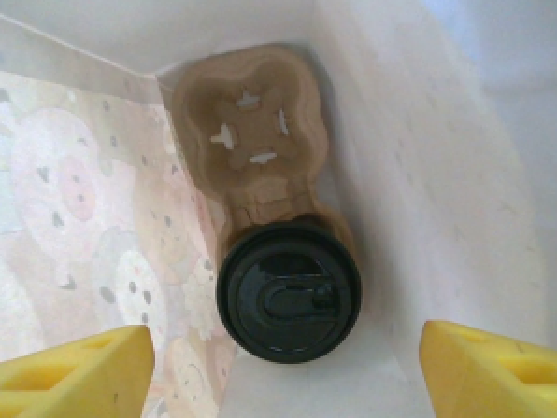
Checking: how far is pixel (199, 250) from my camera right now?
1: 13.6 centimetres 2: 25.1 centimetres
2
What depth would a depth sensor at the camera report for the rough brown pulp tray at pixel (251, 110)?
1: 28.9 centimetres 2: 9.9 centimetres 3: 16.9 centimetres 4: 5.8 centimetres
1
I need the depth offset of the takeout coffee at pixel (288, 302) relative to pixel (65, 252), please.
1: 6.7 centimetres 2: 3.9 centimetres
1
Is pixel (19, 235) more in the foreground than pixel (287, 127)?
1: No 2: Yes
2
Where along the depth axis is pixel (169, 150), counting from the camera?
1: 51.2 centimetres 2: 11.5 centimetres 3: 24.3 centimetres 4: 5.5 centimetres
3
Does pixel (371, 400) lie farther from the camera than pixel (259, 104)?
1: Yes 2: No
2
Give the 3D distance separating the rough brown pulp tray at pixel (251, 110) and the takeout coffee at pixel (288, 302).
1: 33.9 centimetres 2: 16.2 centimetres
2
